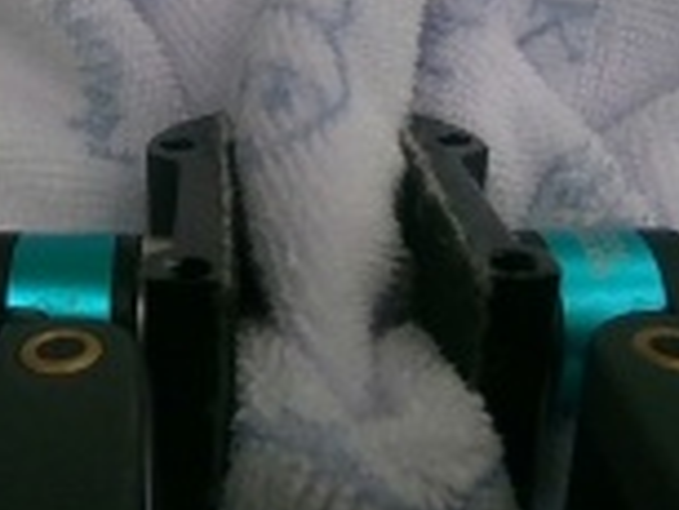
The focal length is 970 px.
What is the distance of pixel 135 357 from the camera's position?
0.070m

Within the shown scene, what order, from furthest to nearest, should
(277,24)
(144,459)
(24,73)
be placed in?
(24,73) → (277,24) → (144,459)

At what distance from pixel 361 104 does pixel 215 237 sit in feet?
0.083

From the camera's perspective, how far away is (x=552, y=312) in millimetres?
80

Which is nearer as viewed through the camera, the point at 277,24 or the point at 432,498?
the point at 432,498

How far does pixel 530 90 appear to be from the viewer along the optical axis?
0.393 ft

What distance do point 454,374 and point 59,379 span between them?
0.117 ft

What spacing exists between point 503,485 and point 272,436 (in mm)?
21

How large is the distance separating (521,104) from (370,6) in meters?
0.024

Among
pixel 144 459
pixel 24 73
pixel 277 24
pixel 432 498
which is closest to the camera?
pixel 144 459

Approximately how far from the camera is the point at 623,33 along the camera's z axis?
0.451ft

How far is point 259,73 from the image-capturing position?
0.341ft

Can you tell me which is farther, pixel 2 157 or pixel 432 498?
pixel 2 157

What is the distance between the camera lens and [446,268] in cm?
8.8

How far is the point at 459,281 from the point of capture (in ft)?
0.278

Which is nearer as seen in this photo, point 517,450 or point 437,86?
point 517,450

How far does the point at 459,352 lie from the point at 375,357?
11mm

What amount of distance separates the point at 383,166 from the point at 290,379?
0.023 meters

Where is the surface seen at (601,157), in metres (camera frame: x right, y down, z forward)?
(0.029, -0.011, 0.114)

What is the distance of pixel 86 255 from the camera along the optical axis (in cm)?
8.4

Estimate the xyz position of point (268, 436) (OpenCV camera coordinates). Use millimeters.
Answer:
(-7, 16, 89)

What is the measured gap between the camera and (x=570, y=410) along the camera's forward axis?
82 millimetres

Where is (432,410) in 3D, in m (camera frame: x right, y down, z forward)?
(0.008, 0.013, 0.087)
